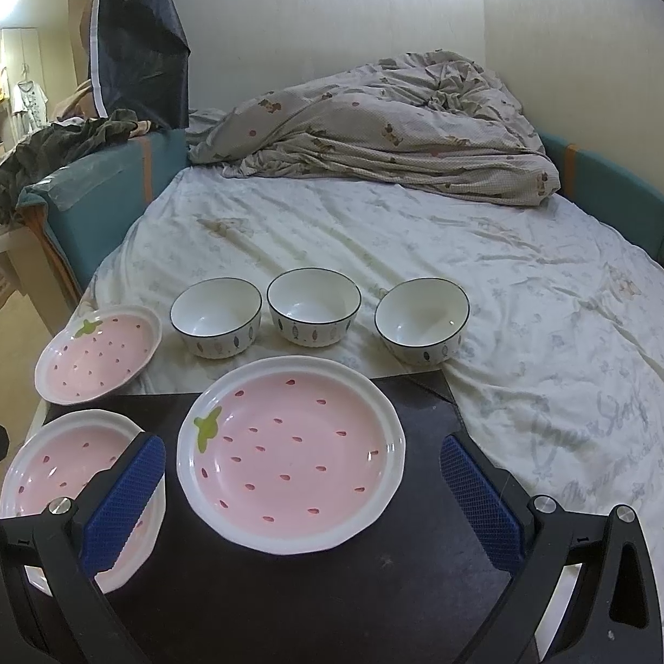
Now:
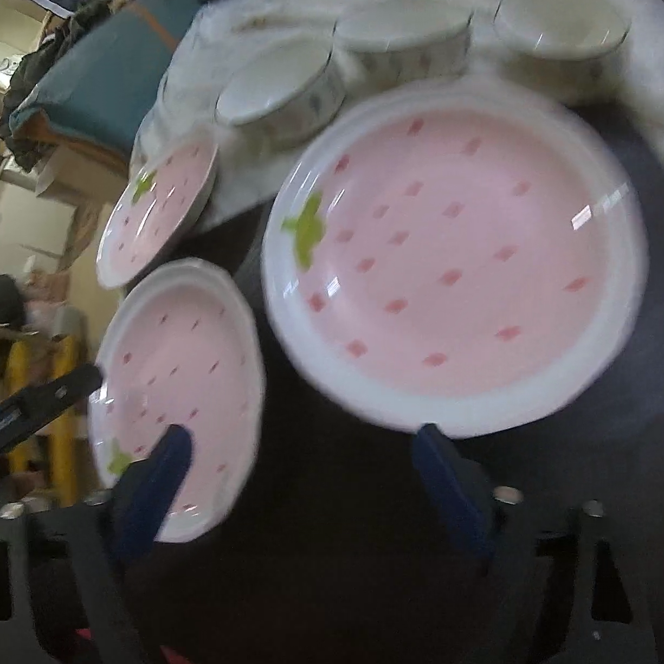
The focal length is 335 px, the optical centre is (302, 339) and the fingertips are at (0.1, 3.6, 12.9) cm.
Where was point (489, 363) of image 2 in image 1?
[298, 524]
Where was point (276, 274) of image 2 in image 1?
[184, 450]
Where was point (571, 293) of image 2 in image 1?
[356, 492]
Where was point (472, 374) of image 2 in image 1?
[287, 528]
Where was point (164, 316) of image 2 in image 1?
[87, 443]
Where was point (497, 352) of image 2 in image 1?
[304, 519]
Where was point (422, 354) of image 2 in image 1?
[260, 514]
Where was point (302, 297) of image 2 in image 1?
[196, 468]
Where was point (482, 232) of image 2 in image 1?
[310, 455]
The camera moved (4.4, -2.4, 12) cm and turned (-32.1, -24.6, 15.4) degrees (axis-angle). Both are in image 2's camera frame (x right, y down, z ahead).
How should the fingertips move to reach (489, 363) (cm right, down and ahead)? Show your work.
Match in image 1: (298, 524)
Lens distortion: too large to triangulate
Depth by eye ≈ 13.2 cm
Right of the camera ≈ 8.3 cm
Down from the camera ≈ 1.0 cm
From the fingertips = (right, down, depth) − fingertips = (8.3, 1.0, 13.2) − (0.1, 3.6, 12.9) = (8.2, -2.6, 0.3) cm
Between the fingers? no
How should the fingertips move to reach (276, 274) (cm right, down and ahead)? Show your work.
Match in image 1: (184, 450)
Lens distortion: too large to triangulate
Depth by eye ≈ 18.5 cm
Right of the camera = (x − centre x) × depth ÷ focal length = (276 − 302) × 18.5 ÷ 335 = -1.4 cm
Down from the camera = (y − centre y) × depth ÷ focal length = (274 − 339) × 18.5 ÷ 335 = -3.6 cm
From the fingertips = (right, down, depth) − fingertips = (-1.4, -3.6, 18.5) − (0.1, 3.6, 12.9) = (-1.5, -7.2, 5.6) cm
Between the fingers? no
